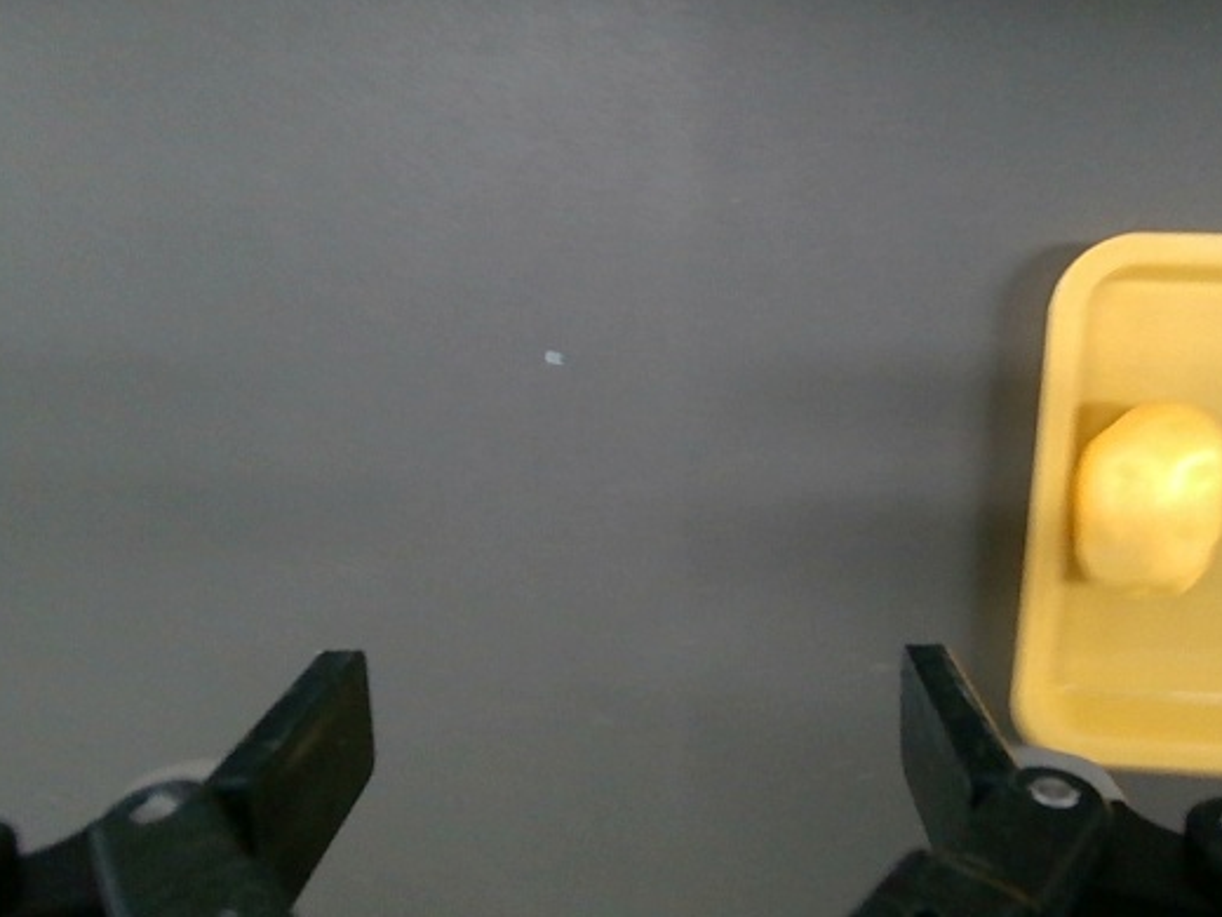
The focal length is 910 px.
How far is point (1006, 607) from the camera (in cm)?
47.0
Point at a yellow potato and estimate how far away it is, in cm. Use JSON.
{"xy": [1155, 471], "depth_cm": 40.0}
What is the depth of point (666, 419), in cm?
46.6
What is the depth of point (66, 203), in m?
0.472
